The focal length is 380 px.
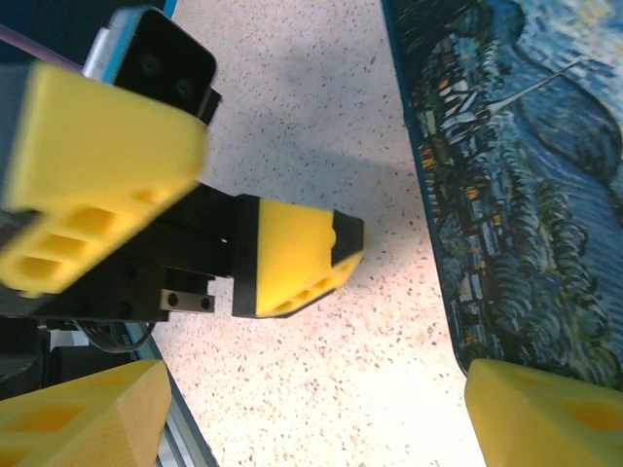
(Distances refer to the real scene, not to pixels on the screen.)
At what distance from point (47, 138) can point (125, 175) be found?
0.016 meters

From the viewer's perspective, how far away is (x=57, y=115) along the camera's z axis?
0.076 meters

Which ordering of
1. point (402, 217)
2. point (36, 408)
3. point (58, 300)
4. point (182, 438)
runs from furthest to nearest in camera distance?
point (182, 438)
point (402, 217)
point (58, 300)
point (36, 408)

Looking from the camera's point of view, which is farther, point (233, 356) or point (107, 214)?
point (233, 356)

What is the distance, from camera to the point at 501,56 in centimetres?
10.0

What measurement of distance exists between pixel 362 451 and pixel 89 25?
2.014ft

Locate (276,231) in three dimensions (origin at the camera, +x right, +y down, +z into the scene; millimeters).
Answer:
(-17, -3, 177)

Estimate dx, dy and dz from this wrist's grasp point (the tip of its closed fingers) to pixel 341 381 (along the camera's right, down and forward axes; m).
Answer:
(0.014, 0.045, 0.117)

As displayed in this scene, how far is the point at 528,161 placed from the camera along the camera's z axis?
0.091m

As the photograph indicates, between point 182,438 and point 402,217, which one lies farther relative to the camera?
point 182,438

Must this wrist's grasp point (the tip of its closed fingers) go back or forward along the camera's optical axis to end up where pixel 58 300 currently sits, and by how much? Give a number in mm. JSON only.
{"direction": "forward", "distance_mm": 30}

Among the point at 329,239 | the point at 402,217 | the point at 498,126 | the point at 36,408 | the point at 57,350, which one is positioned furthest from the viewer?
the point at 57,350

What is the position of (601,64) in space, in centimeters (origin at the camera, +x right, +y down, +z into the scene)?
(6.4, -3.8, 8.3)

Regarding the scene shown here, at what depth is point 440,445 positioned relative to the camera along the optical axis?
6.57 inches

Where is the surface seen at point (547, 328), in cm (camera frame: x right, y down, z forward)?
(5.1, 2.0, 8.2)

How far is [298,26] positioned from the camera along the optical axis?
0.298m

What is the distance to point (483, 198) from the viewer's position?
0.321 feet

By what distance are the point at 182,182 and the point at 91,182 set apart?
1.7cm

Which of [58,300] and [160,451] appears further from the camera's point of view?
[160,451]

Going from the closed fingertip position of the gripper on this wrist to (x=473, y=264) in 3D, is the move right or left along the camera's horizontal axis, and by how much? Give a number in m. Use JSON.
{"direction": "right", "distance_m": 0.039}

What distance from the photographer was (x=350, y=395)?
20.4cm

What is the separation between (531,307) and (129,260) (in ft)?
0.449

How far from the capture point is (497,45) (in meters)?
0.102

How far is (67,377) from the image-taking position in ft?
1.145

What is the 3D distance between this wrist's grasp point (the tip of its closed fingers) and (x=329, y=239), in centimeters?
7.5

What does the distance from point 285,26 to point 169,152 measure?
27.7 centimetres

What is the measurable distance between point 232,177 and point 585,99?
10.88 inches
